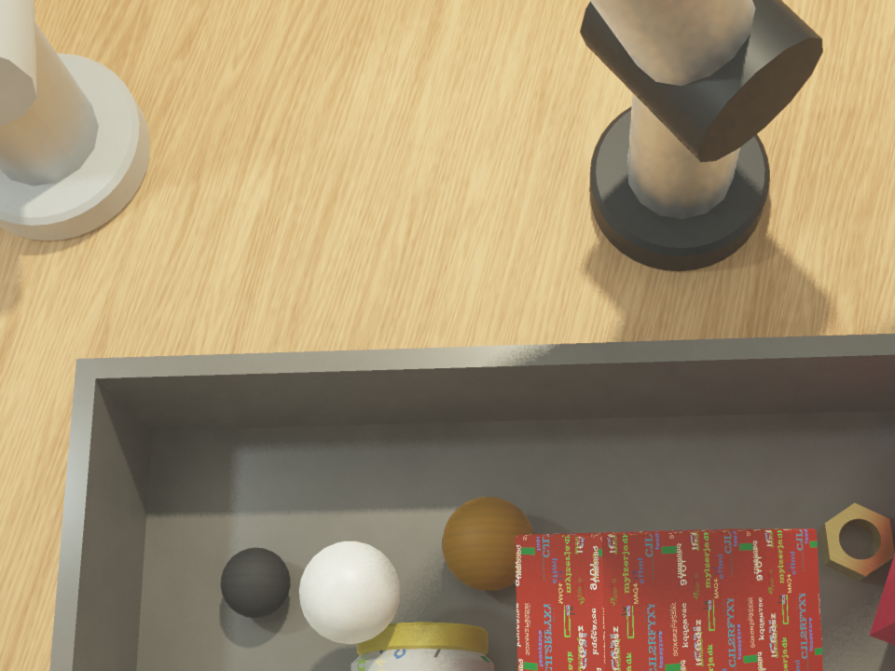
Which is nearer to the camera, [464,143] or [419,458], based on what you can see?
[419,458]

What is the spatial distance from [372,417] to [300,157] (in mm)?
205

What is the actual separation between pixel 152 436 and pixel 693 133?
41.2cm

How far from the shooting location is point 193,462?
3.043 ft

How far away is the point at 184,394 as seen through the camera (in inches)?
33.82

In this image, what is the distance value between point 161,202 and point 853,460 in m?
0.497

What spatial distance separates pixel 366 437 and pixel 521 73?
284 mm

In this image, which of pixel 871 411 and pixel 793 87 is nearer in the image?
pixel 793 87

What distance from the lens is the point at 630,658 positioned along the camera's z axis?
0.647 metres

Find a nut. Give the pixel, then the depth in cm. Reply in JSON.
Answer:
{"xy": [869, 524], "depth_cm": 86.2}

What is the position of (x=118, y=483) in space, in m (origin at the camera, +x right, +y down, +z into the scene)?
(-0.200, 0.090, 0.864)

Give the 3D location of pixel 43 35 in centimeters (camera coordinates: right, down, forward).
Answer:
(-25.4, -18.8, 89.1)

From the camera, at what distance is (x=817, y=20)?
0.995 m

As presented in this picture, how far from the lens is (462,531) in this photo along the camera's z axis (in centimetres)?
84.4

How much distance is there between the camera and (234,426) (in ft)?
3.046

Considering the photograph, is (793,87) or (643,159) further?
(643,159)

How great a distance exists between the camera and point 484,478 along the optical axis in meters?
0.907

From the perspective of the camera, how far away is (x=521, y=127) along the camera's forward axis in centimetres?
98.9
